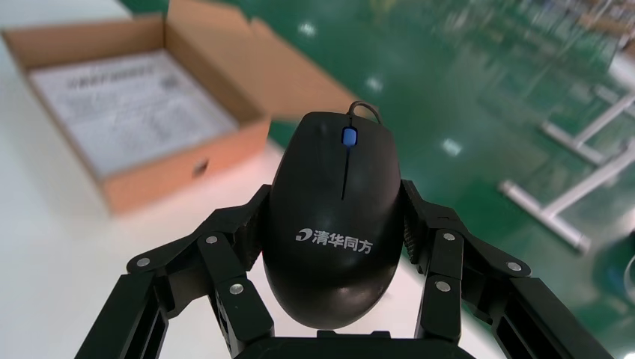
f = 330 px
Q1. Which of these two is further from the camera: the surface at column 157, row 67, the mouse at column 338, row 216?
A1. the surface at column 157, row 67

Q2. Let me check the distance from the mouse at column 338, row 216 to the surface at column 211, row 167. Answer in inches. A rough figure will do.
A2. 11 inches

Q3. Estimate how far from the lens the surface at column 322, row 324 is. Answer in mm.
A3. 131 millimetres

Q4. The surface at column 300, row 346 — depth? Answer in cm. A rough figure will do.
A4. 7 centimetres

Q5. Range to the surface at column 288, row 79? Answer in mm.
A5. 494 millimetres

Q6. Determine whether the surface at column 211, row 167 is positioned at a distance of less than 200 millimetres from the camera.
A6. no

